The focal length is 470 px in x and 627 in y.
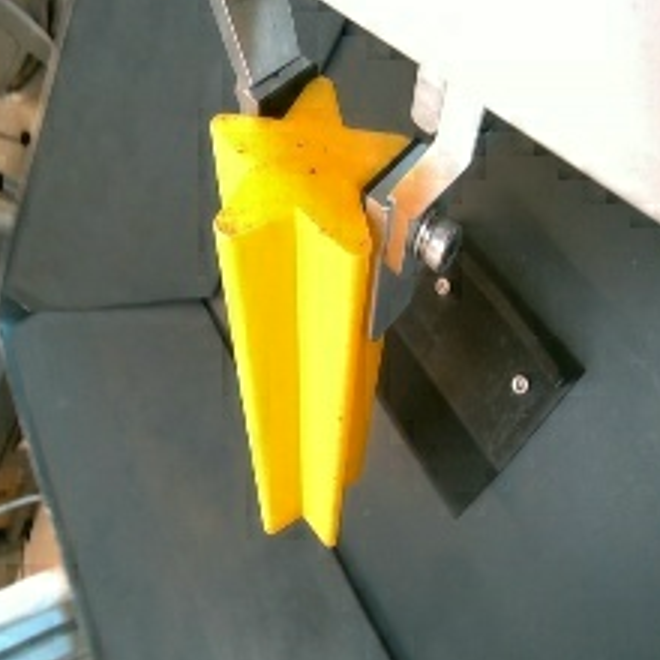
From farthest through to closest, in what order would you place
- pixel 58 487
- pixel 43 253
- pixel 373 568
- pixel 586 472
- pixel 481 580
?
pixel 43 253, pixel 58 487, pixel 373 568, pixel 481 580, pixel 586 472

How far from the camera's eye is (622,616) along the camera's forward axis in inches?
11.65

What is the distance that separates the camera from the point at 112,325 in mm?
513

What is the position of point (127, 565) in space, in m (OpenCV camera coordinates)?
(-0.183, 0.160, 0.408)

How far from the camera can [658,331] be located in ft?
0.94

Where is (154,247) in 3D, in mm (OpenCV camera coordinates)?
(-187, -66, 493)

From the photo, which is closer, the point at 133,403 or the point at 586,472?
the point at 586,472

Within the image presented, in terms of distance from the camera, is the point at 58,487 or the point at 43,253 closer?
the point at 58,487

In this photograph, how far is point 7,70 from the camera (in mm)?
1792

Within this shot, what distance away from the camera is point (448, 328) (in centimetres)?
35.5

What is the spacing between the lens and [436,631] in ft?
1.20

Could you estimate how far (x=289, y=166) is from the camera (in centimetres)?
12.2

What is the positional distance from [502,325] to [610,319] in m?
0.06

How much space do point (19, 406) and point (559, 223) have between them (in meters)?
0.51

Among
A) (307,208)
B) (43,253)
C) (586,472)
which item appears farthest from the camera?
(43,253)

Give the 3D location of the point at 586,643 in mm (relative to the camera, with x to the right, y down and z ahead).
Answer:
(168, 154, 307)

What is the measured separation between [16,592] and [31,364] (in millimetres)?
175

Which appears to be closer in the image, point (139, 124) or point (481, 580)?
point (481, 580)

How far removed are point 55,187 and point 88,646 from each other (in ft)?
1.09

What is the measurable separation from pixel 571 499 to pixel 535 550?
0.04 m

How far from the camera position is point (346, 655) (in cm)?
37.9

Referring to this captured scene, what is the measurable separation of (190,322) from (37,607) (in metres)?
0.26

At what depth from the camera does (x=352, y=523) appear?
412mm
